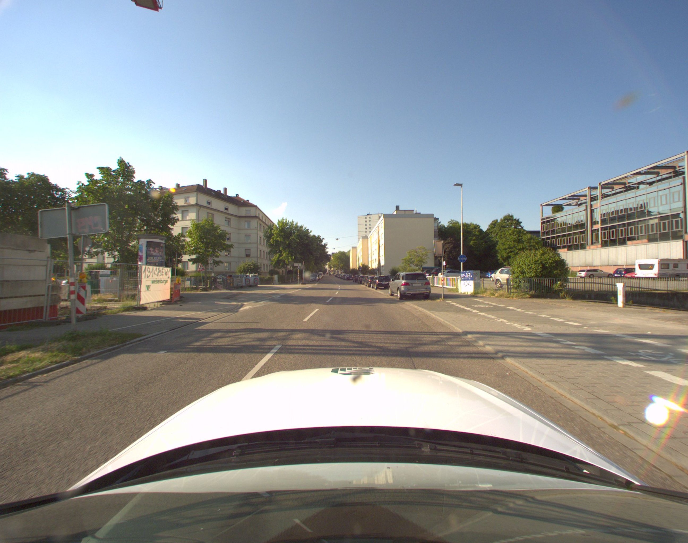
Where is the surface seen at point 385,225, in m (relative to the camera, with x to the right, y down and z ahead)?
(8.91, -10.69, 62.86)

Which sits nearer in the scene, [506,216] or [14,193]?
[14,193]

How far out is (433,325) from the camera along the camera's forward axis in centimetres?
767

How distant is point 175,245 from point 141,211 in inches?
675

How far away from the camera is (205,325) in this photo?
26.7 feet

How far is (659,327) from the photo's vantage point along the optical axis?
22.6ft

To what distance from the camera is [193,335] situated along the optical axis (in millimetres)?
6762

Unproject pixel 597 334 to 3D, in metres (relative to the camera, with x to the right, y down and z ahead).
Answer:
(6.05, 1.54, 6.25)

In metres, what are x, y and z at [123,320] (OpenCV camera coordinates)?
(-7.78, 1.72, 8.88)

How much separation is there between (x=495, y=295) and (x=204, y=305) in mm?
16438

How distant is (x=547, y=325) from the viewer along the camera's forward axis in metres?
7.40

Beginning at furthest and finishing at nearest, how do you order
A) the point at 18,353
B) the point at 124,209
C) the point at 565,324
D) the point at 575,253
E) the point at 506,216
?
the point at 506,216 → the point at 575,253 → the point at 124,209 → the point at 565,324 → the point at 18,353

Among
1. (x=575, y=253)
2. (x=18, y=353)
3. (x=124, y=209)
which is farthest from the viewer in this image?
(x=575, y=253)

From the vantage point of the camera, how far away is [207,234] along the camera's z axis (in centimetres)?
2759

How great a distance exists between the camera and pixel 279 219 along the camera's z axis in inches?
1699

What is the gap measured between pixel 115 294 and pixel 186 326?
13734 millimetres

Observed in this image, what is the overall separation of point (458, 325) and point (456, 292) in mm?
13608

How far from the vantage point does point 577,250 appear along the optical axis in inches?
1995

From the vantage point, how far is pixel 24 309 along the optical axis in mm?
9431

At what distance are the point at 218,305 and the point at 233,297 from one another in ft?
18.1

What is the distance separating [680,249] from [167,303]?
58683 mm

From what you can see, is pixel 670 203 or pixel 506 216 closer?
pixel 670 203

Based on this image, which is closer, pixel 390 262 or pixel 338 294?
pixel 338 294
